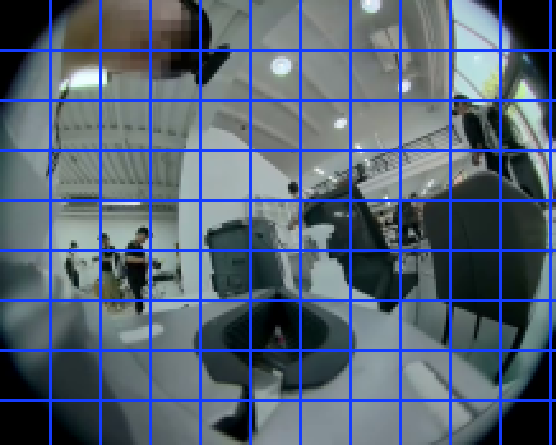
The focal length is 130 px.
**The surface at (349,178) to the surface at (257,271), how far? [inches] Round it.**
248 inches

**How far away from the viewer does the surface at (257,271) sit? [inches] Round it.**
37 inches

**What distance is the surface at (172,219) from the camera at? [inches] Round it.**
140 inches

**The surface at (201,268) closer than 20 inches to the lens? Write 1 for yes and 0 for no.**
0

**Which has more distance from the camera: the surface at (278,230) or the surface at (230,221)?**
The surface at (278,230)

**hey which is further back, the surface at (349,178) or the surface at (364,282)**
The surface at (349,178)

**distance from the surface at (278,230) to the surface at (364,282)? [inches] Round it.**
36 inches

